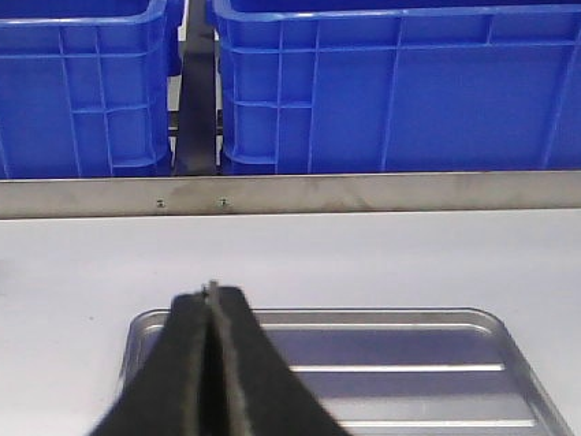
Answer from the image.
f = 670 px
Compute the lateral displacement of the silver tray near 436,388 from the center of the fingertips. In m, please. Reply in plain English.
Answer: That's 0.131 meters right.
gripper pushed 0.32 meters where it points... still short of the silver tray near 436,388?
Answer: no
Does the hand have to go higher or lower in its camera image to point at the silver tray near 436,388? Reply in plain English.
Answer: That's a move down.
